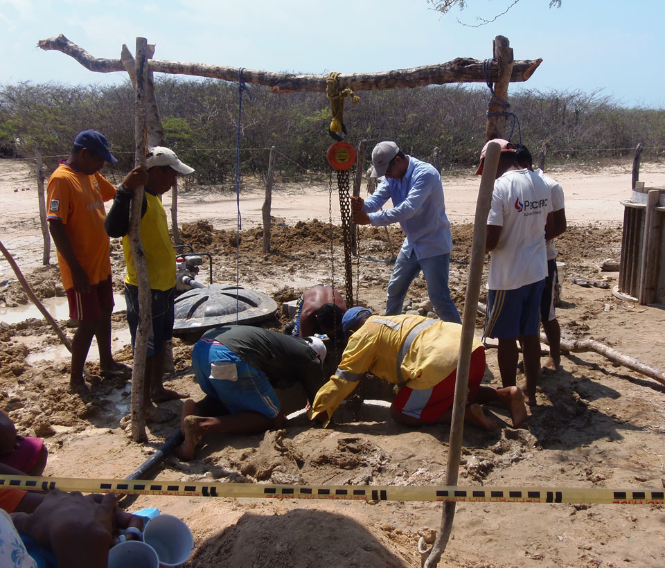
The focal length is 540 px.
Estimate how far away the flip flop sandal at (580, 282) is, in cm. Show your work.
Edges: (570, 280), (591, 284)
Actual size ≈ 28.9 cm
Apparent size = √((591 − 570)² + (284 − 280)²) = 21 px
Distance from the camera = focal length × actual size ÷ apparent size = 540 × 28.9 ÷ 21 = 743.1 cm
